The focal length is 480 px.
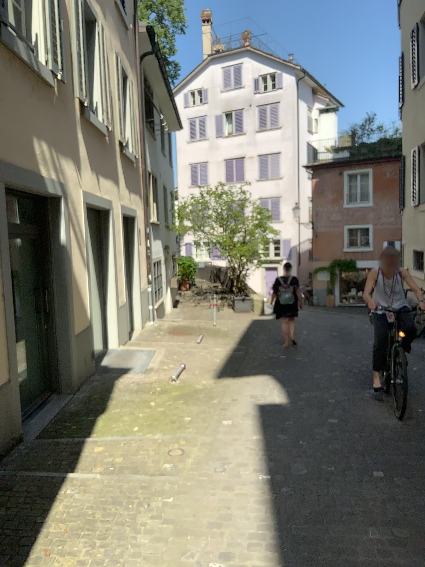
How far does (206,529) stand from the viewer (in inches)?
106

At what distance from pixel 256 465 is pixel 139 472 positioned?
2.88 ft

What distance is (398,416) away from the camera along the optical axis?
15.3ft

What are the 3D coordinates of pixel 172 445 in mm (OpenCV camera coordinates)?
(-350, 1404, 4105)

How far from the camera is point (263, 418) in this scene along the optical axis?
186 inches

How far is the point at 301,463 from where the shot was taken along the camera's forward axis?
11.8 feet

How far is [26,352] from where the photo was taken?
4.80 meters

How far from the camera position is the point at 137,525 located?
2.76m

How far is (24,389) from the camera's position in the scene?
4.75 metres

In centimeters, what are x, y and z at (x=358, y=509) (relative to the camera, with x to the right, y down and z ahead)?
(87, 137, 287)

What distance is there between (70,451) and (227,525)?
1.79 m

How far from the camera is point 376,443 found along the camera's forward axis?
3.97 metres

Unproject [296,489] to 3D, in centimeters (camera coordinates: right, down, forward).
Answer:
(55, 137, 314)

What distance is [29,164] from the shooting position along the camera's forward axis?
4762 mm

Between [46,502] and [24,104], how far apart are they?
367 cm
